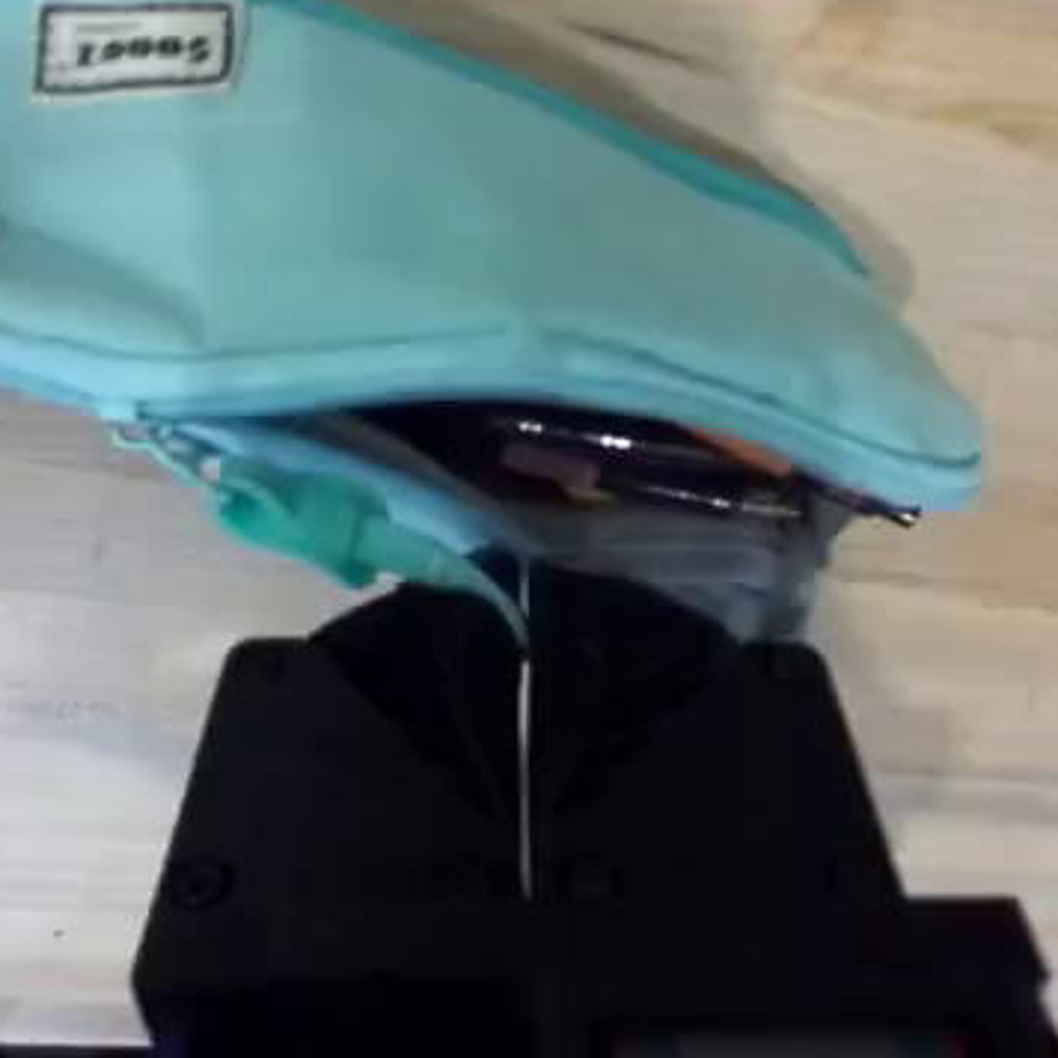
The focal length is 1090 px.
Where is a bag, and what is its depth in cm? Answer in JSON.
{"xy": [322, 227], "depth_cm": 16.9}
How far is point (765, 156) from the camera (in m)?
0.25
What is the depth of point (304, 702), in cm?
15.6
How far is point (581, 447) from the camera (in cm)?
24.3
